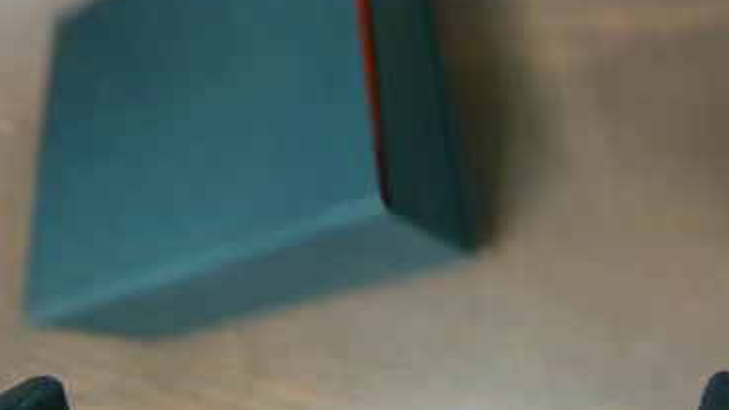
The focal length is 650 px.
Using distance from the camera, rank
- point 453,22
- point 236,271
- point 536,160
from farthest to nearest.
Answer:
point 453,22 > point 536,160 > point 236,271

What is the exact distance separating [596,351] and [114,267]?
0.662 ft

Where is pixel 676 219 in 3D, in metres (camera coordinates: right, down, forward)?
(0.123, 0.006, 0.253)

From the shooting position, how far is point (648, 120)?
269 mm

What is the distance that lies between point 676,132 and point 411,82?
111 mm

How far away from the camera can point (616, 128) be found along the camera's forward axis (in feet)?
0.901

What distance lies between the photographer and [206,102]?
27.7 cm

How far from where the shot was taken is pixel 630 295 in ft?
0.832

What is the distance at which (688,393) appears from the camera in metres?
0.234

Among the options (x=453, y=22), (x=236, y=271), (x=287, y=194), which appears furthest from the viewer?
(x=453, y=22)

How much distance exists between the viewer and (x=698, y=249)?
0.806ft

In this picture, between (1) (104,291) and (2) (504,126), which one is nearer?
(1) (104,291)

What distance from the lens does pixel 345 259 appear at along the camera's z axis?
0.262m

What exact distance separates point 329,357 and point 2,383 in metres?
0.255

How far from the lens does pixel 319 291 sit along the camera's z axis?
0.307 meters

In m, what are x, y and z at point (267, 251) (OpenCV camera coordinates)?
(-0.036, 0.017, 0.242)

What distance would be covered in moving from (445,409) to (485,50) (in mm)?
171

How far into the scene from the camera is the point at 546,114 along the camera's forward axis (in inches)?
11.52

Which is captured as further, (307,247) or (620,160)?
(620,160)

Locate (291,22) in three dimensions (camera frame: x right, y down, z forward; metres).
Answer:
(-0.029, -0.074, 0.262)

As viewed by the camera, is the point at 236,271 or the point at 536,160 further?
the point at 536,160

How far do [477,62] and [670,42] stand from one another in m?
0.088

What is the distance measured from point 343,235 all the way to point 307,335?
10.6 centimetres
